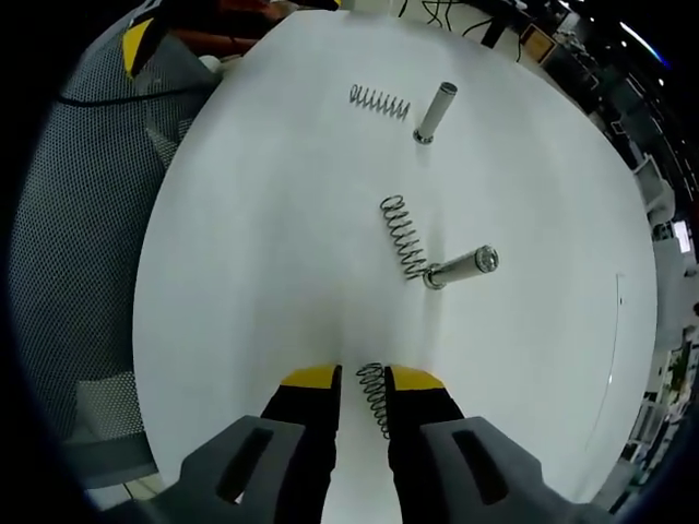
depth to pixel (196, 119): 0.15 m
depth to the spring at (376, 397): 0.13 m
depth to pixel (220, 420): 0.11 m
